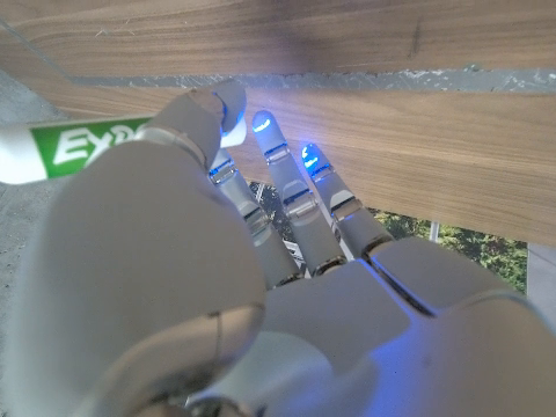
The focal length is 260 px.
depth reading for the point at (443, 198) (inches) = 13
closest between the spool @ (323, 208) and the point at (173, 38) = no spool in this image
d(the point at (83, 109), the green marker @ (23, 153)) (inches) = 24
